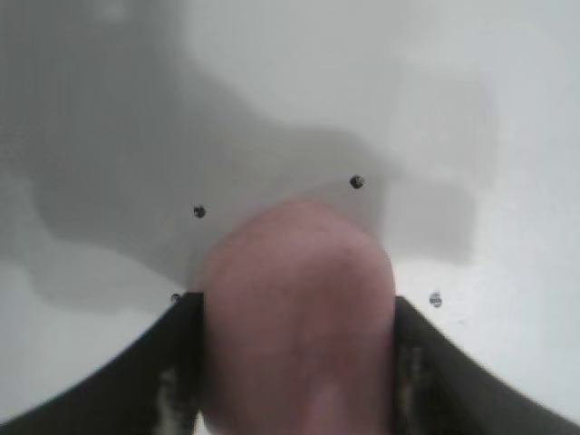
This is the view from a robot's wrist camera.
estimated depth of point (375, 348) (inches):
4.6
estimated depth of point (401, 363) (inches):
3.9
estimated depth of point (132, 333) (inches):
5.7
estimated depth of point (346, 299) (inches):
4.6
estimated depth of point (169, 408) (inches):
3.4
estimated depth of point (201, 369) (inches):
4.3
